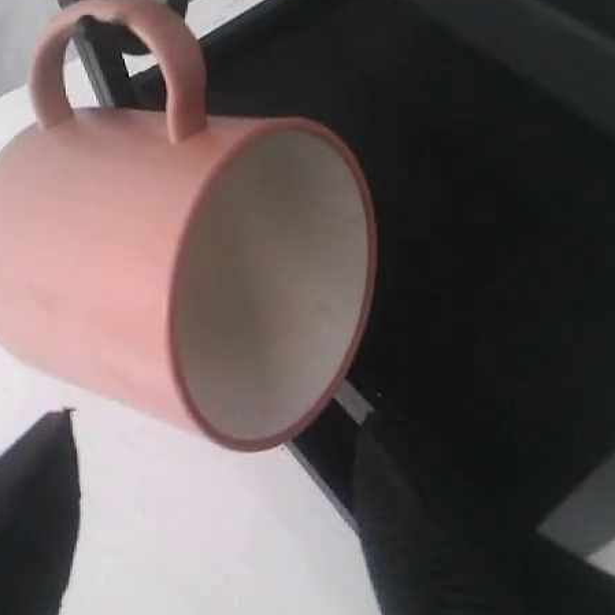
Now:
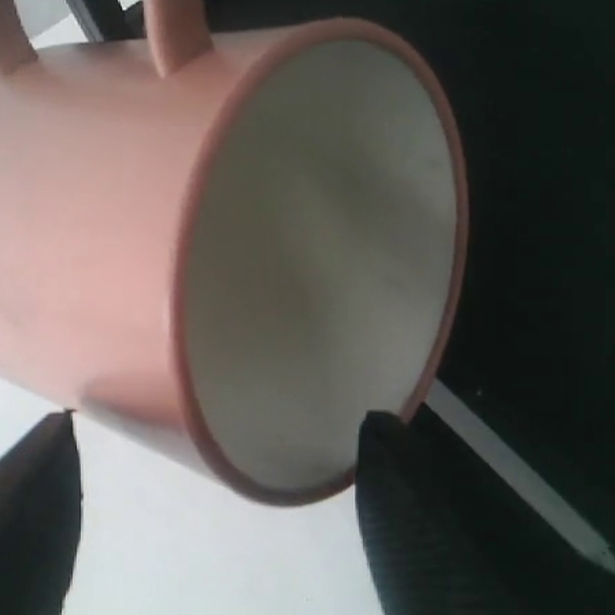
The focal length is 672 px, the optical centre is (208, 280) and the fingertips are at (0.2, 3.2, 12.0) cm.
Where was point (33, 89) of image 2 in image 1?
[71, 141]
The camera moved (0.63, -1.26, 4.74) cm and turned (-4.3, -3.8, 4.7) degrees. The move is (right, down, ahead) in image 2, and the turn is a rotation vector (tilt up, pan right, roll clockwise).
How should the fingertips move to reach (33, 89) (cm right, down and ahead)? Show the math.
Match in image 1: (71, 141)
Lens distortion: small
With the camera's turn undone = (71, 141) rotated by (4.3, 3.8, -4.7) degrees = (102, 100)
Shift in x = 102 − 33 = 69 px
Pixels from centre = 102 − 208 = -106 px
Depth = (focal length × move right − pixels from centre × move ahead) / shift = (672 × 0.63 − (-106) × 4.74) / 69 = (423.36 − (-502.44)) / 69 = 925.8 / 69 = 13.4 cm
Right of the camera = (x − centre x) × depth / focal length = (33 − 208) × 13.4 / 672 = -3.5 cm
Down from the camera = (y − centre y) × depth / focal length = (89 − 280) × 13.4 / 672 = -3.8 cm
From the fingertips = (right, down, depth) − fingertips = (-3.5, -3.8, 13.4) − (0.2, 3.2, 12.0) = (-3.7, -7.0, 1.4) cm
Would the fingertips close on that exact spot? no
